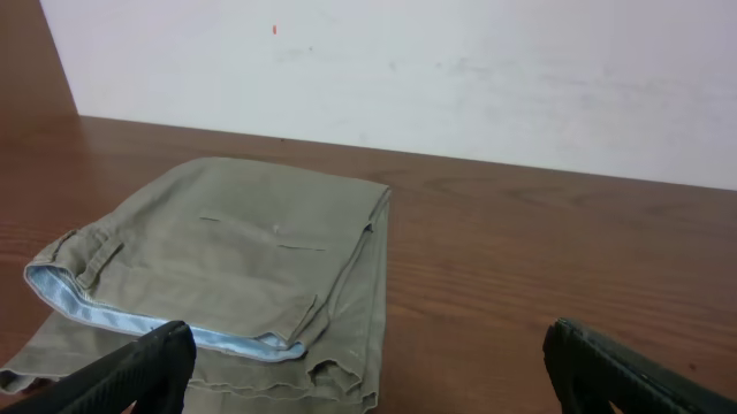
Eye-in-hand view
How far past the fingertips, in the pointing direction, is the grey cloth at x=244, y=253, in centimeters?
20.2 cm.
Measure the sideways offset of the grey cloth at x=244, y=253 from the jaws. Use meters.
Probably 0.109 m left.
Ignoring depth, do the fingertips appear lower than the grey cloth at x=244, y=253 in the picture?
Yes.
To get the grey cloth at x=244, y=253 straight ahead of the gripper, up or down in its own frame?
Move the gripper down.
